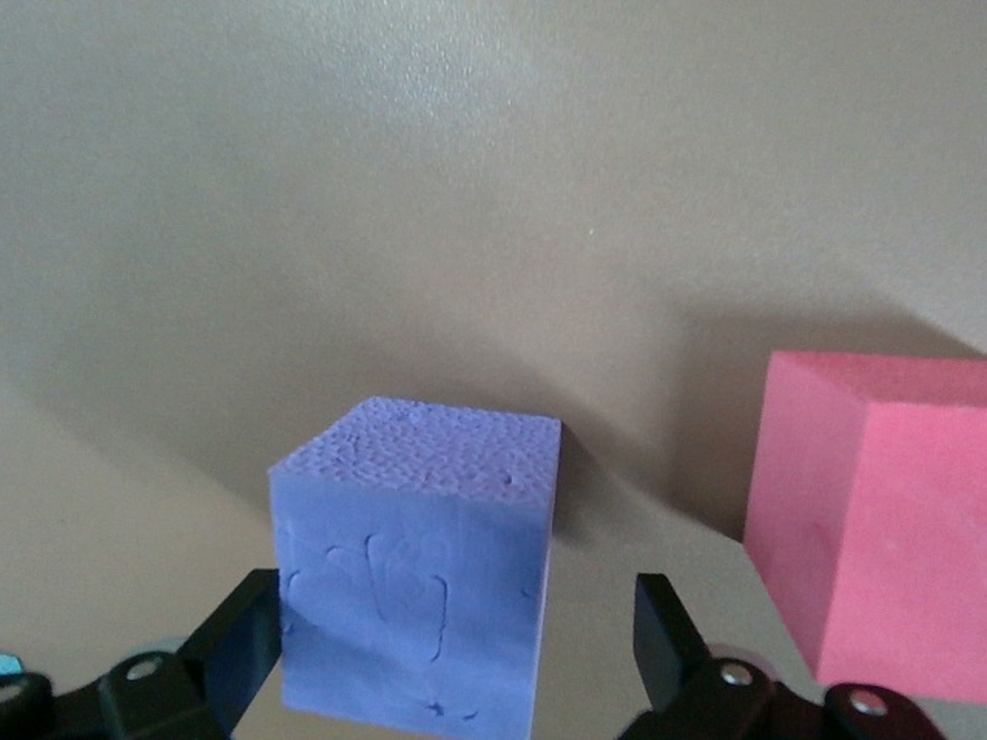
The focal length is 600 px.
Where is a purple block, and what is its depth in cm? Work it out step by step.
Location: (412, 509)
Endpoints: (276, 554), (545, 580)
Apparent size = sqrt((545 - 276)^2 + (580 - 554)^2) = 270 px
Real size: about 5.8 cm
Distance = focal length * real size / apparent size = 600 * 5.8 / 270 = 12.9 cm
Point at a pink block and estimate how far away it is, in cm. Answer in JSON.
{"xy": [865, 538], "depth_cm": 11.3}
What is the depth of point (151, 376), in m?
0.193
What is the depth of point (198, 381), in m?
0.191
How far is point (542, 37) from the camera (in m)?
0.158
